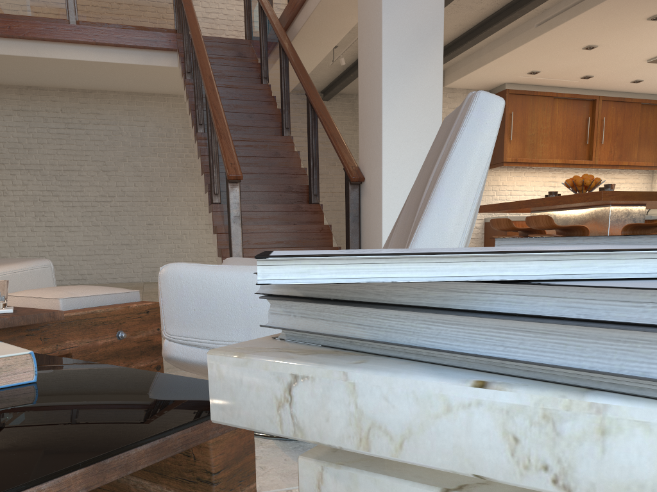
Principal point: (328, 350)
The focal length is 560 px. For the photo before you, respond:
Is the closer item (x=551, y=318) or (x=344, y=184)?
(x=551, y=318)

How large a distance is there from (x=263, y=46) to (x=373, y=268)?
23.9 ft

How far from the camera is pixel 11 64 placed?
707 centimetres

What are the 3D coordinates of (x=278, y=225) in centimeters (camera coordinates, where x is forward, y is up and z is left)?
(474, 106, 43)

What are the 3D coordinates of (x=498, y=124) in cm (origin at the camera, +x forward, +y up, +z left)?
(157, 63, -48)

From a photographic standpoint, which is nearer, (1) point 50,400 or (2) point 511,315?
(2) point 511,315

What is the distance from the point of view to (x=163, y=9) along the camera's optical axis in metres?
7.12

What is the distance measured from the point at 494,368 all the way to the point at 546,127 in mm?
9370

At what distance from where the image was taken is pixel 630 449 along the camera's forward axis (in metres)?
0.27

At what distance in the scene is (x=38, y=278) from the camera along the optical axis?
2.76 metres

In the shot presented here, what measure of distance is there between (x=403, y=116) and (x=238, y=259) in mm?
2106

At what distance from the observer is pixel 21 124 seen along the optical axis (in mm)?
8096

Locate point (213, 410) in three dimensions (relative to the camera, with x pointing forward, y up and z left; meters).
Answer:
(0.42, -0.05, 0.09)

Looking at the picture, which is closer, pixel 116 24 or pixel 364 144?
pixel 364 144

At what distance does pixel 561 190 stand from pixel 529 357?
10.0 metres

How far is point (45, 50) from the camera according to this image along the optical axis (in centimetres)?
684

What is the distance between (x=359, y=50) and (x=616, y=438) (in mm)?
4331

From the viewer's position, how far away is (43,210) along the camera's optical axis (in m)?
8.37

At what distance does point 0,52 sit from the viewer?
671cm

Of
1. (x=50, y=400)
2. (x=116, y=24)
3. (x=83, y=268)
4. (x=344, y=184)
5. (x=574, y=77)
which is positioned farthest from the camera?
(x=83, y=268)

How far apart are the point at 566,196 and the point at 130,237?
261 inches

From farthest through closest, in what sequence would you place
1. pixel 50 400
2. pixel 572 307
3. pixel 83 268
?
pixel 83 268 → pixel 50 400 → pixel 572 307

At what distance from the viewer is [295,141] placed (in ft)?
18.5
